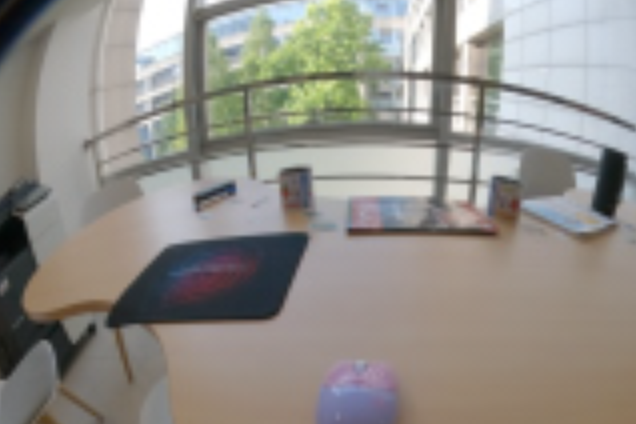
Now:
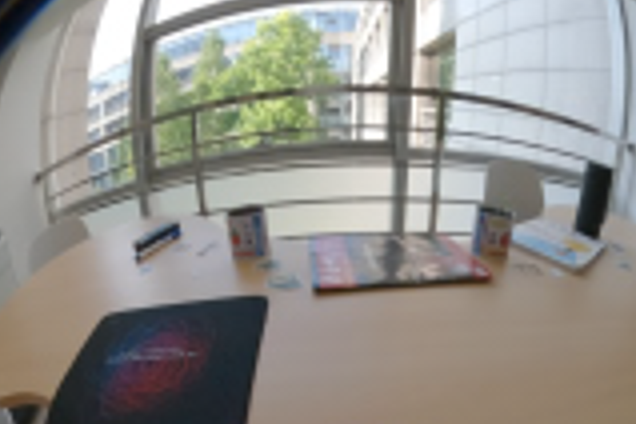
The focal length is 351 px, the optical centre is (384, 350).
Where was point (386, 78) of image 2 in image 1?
[431, 65]
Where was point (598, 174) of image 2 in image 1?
[612, 157]
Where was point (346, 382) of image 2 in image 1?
[361, 287]
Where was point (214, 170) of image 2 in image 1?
[265, 143]
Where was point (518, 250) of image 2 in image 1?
[528, 215]
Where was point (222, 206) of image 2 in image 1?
[271, 177]
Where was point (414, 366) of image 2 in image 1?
[417, 281]
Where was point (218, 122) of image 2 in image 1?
[268, 99]
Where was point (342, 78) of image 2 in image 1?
[393, 62]
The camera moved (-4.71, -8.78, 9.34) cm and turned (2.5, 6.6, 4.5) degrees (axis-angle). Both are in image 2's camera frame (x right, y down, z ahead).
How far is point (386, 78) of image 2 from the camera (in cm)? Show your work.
Match in image 1: (431, 65)
Lens distortion: too large to triangulate
Estimated depth: about 141.9 cm
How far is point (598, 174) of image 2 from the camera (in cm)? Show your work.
Match in image 1: (612, 157)
Lens distortion: too large to triangulate
Estimated depth: about 68.4 cm
